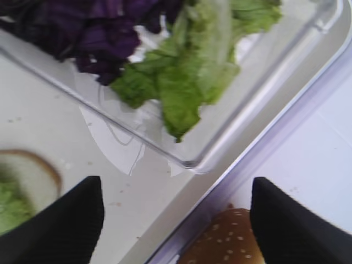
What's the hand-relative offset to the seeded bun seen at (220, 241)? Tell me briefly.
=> You'd move 3 centimeters right, 7 centimeters down and 5 centimeters forward.
